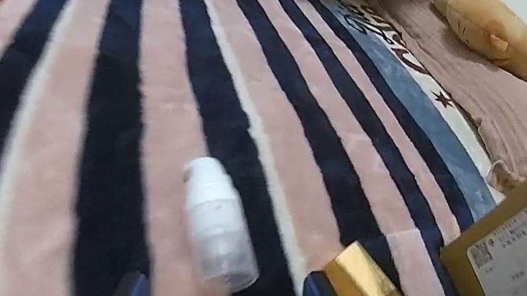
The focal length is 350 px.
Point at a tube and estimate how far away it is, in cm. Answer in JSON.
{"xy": [363, 281], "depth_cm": 15.0}
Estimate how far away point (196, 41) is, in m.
0.264
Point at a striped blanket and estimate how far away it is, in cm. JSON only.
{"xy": [0, 145], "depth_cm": 14.7}
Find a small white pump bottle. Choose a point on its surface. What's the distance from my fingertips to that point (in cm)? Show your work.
Where the fingertips would meet: at (224, 278), depth ≈ 13.1 cm
Small white pump bottle: at (219, 224), depth ≈ 13.9 cm
Forward = object depth − fingertip depth = 13.9 − 13.1 = 0.8 cm
Right of the fingertips ≈ -0.2 cm
Down from the fingertips ≈ -2.0 cm
Distance = √(forward² + right² + down²) = √(0.8² + (-0.2)² + (-2.0)²) = 2.2 cm
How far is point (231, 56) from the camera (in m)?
0.264
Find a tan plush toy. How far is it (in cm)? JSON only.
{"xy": [493, 38], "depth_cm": 33.3}
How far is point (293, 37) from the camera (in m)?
0.335
